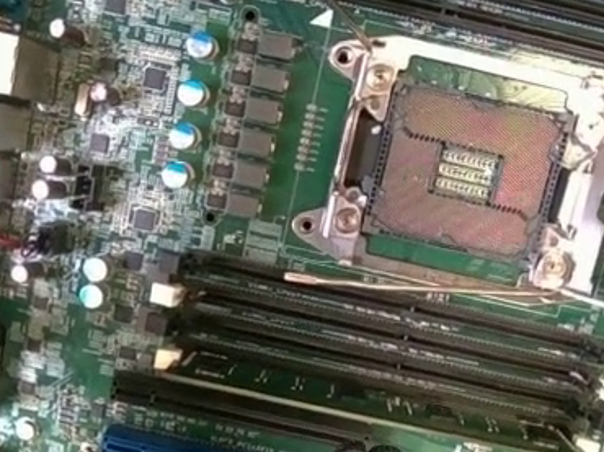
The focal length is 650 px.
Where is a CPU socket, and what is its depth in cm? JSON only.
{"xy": [497, 170], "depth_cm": 21.1}
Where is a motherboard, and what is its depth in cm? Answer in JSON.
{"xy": [490, 240], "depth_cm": 21.4}
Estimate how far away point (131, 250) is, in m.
0.22
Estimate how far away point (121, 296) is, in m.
0.22
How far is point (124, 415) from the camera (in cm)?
22.9
